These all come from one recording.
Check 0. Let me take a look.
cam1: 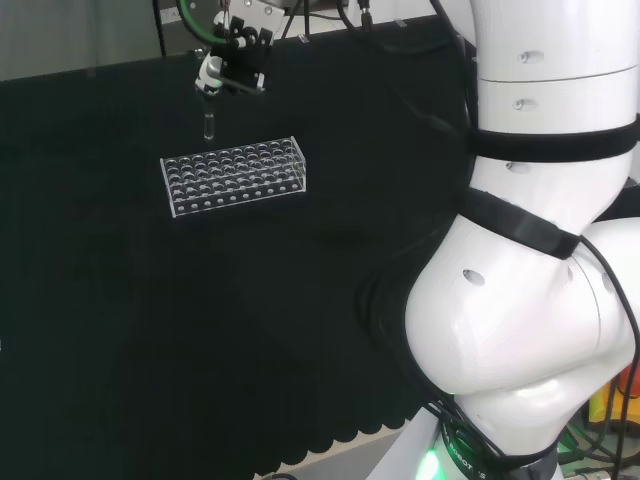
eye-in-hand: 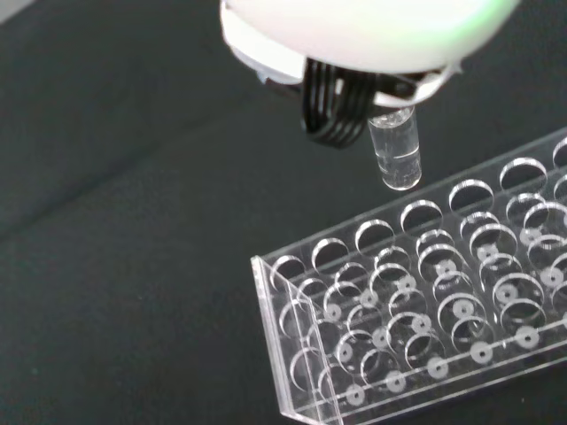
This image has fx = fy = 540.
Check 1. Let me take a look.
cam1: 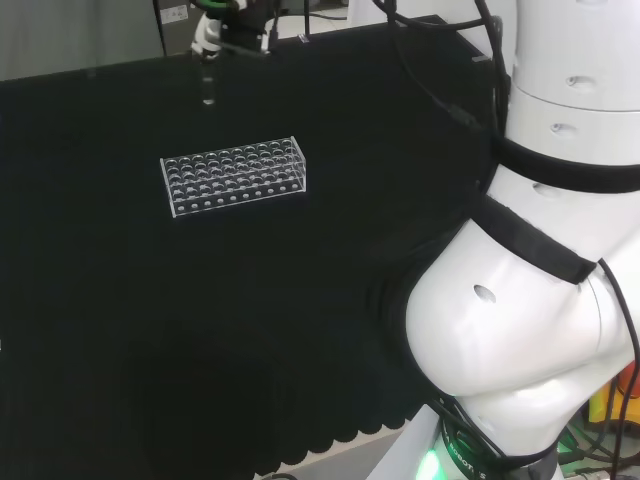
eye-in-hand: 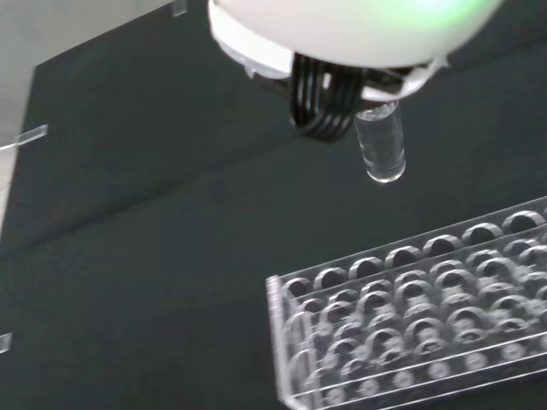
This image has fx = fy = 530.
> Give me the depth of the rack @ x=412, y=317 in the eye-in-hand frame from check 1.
The rack @ x=412, y=317 in the eye-in-hand frame from check 1 sits about 38.1 centimetres away.
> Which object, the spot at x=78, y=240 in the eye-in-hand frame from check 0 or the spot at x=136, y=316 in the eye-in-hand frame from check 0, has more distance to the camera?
I think the spot at x=78, y=240 in the eye-in-hand frame from check 0.
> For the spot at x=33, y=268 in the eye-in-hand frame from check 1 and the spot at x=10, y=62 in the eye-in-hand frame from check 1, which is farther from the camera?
The spot at x=10, y=62 in the eye-in-hand frame from check 1 sits farther back.
